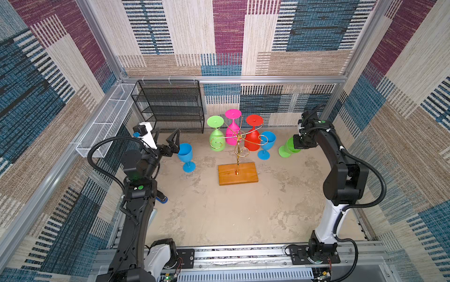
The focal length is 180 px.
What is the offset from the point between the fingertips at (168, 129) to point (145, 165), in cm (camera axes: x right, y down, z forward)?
-2.4, 12.5, -13.4
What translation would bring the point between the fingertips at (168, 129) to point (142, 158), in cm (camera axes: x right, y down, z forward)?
-2.0, 10.0, -16.6
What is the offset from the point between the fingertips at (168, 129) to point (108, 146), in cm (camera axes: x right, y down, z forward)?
-24.4, 6.5, 2.5
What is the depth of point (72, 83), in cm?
66.1
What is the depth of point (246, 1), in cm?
70.7
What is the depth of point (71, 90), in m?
0.656
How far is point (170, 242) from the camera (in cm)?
66.7
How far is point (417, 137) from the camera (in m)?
0.617
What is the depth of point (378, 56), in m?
0.767
